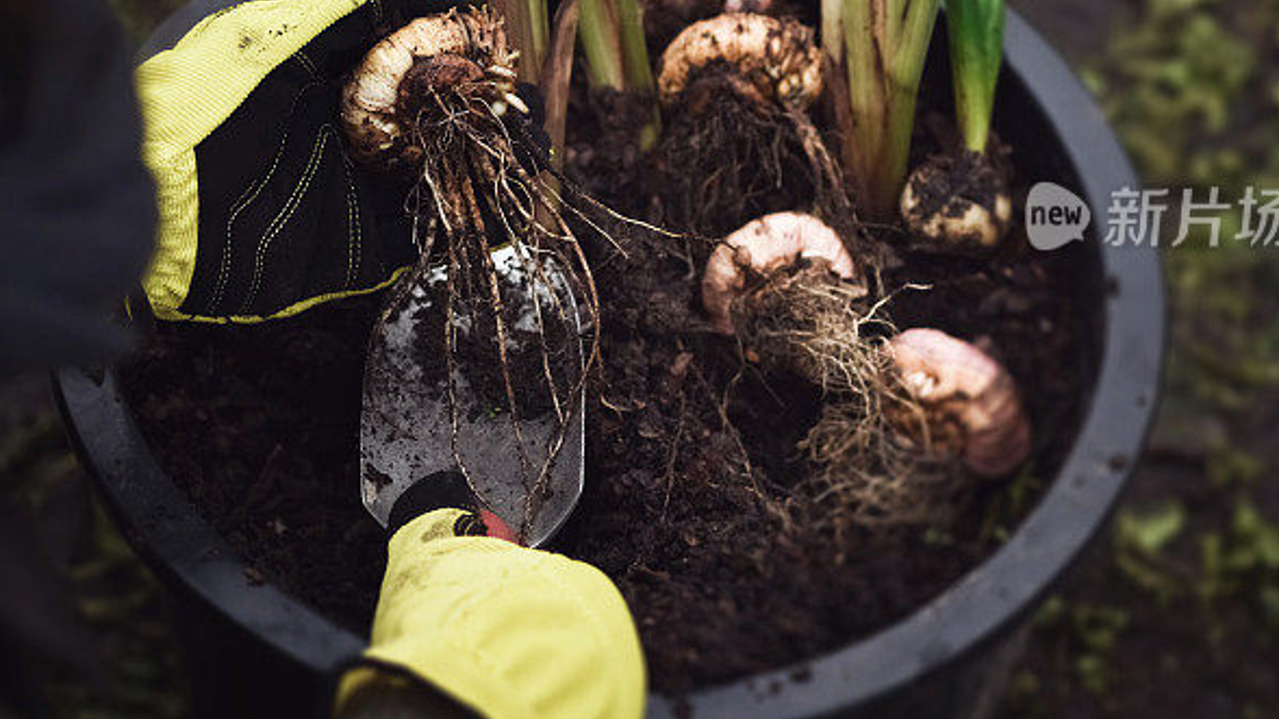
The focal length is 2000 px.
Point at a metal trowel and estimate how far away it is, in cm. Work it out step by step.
Location: (485, 420)
Endpoints: (476, 505), (513, 246)
Span in the image = sqrt((513 - 476)^2 + (505 - 246)^2) = 262 px
Real span ≈ 9.4 cm
Distance from the camera = focal length * real span / span in the image = 2000 * 9.4 / 262 = 71.8 cm
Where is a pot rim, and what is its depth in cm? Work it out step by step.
Location: (819, 674)
Endpoints: (98, 474), (1158, 370)
Span in the image = sqrt((1158 - 98)^2 + (474 - 370)^2) = 1065 px
Real span ≈ 34.7 cm
Distance from the camera = focal length * real span / span in the image = 2000 * 34.7 / 1065 = 65.2 cm
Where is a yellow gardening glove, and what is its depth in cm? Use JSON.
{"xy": [272, 153], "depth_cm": 67.3}
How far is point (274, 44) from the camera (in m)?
0.66
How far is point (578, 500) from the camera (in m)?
0.71
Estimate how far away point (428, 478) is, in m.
0.70
